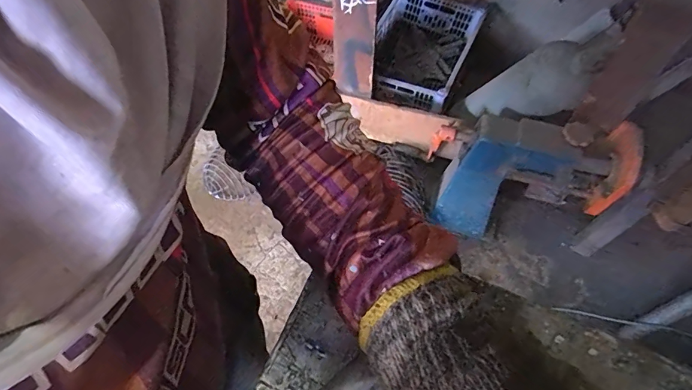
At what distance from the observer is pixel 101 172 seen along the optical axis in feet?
0.485

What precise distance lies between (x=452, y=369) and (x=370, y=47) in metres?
1.043

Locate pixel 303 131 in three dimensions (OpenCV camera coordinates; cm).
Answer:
(-2.9, -4.3, 27.6)

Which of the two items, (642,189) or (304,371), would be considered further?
(642,189)

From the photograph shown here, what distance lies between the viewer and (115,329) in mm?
223

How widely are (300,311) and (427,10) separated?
4.720 ft

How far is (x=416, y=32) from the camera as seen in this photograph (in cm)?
155.0

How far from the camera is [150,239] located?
198mm

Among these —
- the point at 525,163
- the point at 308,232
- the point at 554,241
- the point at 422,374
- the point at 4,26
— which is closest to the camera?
the point at 4,26

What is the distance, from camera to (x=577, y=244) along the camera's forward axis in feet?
4.451

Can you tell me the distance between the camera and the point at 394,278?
0.225m

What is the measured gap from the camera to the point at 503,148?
1051 millimetres

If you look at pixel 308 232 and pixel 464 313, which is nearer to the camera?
pixel 464 313

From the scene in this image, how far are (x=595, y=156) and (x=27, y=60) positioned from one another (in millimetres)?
1173

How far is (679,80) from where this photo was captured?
3.739 ft

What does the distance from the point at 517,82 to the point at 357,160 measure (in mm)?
943

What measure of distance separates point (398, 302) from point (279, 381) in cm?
14.7

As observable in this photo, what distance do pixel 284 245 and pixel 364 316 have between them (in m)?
1.111

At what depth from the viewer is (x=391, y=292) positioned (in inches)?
8.71

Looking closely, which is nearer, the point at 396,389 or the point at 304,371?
the point at 396,389

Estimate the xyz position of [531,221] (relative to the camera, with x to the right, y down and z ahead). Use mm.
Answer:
(658, 92, 1510)

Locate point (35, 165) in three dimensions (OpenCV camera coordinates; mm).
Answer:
(-120, -11, 152)

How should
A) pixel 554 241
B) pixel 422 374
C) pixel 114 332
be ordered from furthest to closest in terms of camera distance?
1. pixel 554 241
2. pixel 114 332
3. pixel 422 374
